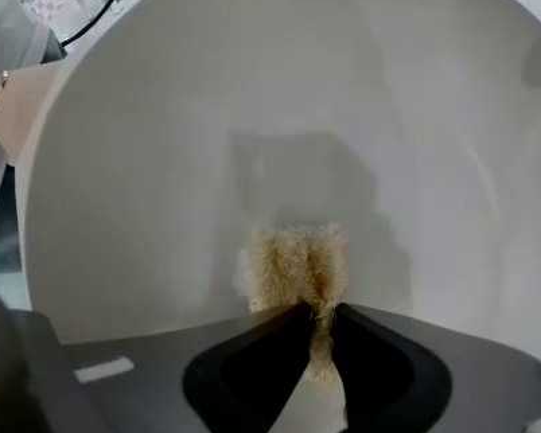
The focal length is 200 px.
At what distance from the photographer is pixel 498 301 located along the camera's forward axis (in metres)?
0.075

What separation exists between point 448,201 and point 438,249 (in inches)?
1.17

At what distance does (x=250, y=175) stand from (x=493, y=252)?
6.37 inches

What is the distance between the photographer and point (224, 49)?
0.350ft

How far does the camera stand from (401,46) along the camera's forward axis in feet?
0.267

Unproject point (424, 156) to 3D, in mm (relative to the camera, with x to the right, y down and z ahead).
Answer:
(85, -34, 90)

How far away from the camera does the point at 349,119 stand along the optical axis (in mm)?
102

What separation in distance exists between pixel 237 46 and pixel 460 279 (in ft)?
0.658

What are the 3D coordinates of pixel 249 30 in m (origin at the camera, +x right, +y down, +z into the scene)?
(-0.020, -0.114, 0.102)

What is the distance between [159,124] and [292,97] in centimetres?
8.5

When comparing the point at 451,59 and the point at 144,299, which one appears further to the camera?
the point at 144,299

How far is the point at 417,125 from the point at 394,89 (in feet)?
0.085

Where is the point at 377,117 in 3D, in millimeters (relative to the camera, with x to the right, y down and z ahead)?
(59, -57, 97)

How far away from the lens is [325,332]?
0.102 m

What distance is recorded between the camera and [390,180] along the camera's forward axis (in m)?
0.097

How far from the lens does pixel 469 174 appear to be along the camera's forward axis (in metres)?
0.082

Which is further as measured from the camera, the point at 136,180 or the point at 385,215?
the point at 136,180

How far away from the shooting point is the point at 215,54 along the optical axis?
0.108 meters

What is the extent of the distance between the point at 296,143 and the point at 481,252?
135 millimetres

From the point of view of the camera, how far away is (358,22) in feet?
0.281
